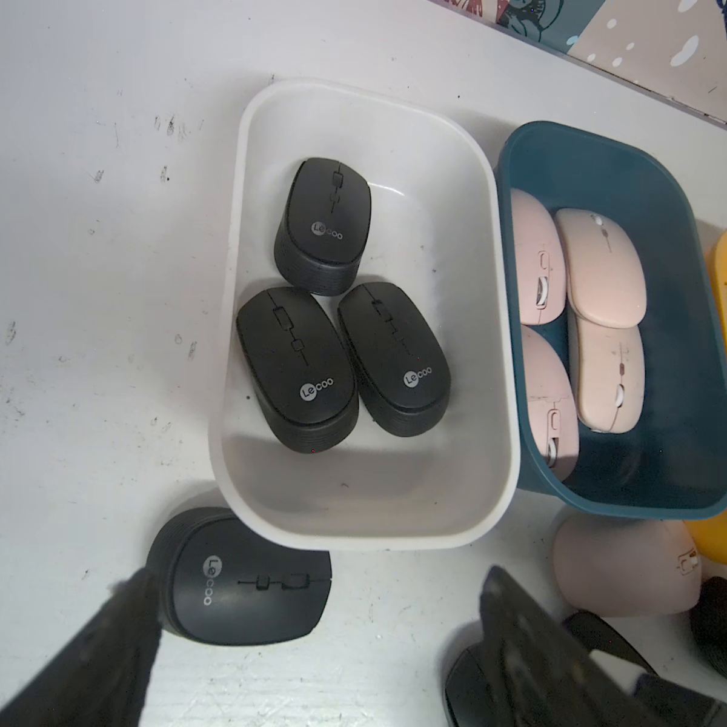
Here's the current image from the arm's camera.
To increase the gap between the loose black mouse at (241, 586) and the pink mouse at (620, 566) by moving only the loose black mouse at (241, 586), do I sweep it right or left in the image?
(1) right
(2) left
2

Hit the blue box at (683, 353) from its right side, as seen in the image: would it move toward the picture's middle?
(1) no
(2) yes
2

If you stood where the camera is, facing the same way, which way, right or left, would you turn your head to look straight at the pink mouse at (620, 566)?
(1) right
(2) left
1

